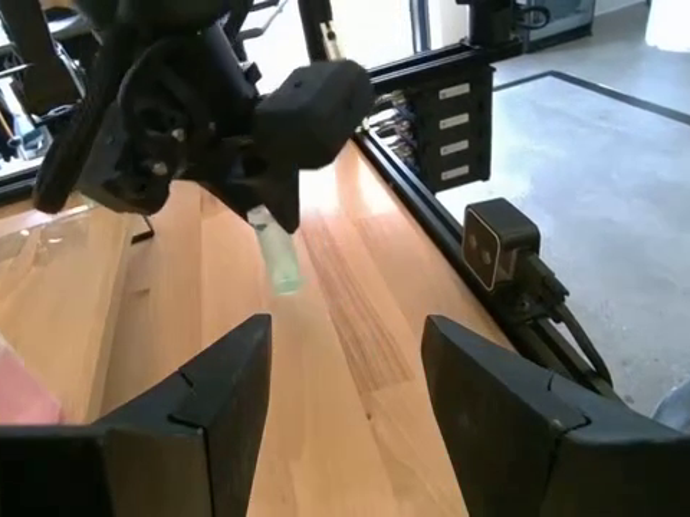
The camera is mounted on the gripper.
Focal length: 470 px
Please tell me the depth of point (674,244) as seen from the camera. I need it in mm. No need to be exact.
Around 1535 mm.

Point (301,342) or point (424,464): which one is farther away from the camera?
Point (301,342).

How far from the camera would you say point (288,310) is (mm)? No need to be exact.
Around 340 mm.

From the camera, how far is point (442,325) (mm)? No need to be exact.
Around 101 mm.

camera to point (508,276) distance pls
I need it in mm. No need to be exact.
Around 292 mm.

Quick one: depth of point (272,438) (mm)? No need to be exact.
Around 257 mm.

